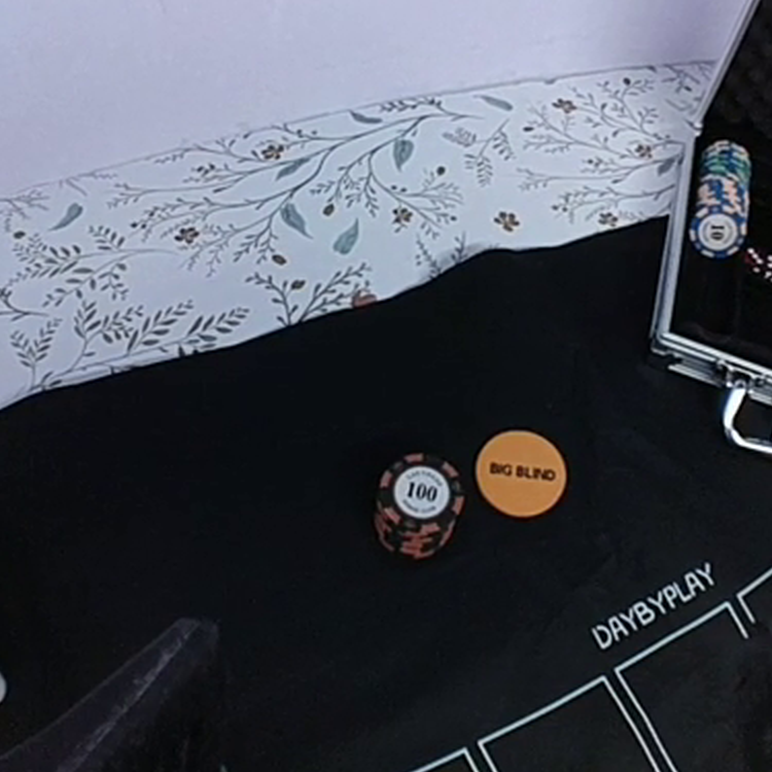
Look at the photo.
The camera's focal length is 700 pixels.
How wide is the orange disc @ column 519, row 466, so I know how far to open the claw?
Somewhere near 0.049 m.

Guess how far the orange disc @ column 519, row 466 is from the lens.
0.367 m from the camera.

